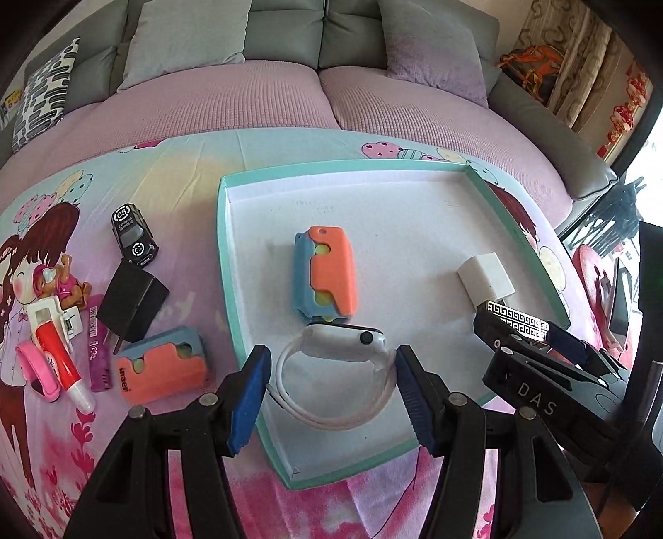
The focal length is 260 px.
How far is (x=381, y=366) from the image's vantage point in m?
0.111

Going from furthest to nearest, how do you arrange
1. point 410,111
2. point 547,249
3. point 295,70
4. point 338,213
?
point 295,70
point 410,111
point 547,249
point 338,213

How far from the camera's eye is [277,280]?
0.183 m

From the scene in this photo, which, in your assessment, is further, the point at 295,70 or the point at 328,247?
the point at 295,70

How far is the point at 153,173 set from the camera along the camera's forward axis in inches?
8.60

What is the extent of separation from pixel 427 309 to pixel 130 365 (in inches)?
8.62

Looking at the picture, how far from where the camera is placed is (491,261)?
189 mm

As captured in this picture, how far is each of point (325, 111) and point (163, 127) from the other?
289 millimetres

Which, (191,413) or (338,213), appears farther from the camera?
(338,213)

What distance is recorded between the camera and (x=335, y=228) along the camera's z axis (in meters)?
0.184

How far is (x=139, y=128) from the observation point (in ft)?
0.914

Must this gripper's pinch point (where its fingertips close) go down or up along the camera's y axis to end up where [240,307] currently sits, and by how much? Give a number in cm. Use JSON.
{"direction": "up", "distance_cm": 2.0}

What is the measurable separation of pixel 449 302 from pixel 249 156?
0.252 m

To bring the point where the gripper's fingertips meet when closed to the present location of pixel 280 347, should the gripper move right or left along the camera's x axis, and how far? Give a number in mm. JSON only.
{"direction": "left", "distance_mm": 32}

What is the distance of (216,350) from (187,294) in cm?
5.0

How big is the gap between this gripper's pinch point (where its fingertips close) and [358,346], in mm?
30

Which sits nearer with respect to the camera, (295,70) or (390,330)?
(390,330)

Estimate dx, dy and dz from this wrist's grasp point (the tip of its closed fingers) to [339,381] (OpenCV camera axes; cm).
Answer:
(0.6, 2.7, 2.5)

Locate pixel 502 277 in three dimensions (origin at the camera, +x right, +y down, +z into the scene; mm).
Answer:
(148, -7, 184)

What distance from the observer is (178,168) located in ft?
0.743

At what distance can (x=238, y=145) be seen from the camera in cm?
25.7

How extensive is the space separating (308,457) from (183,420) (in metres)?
0.097

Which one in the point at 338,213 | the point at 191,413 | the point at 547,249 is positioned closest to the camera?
the point at 191,413

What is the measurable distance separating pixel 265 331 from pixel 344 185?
0.526 ft

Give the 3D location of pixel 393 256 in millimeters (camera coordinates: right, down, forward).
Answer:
(53, -24, 208)

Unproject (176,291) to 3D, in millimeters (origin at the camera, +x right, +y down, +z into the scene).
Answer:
(-117, 4, 169)

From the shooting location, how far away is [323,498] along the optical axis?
11.7 cm
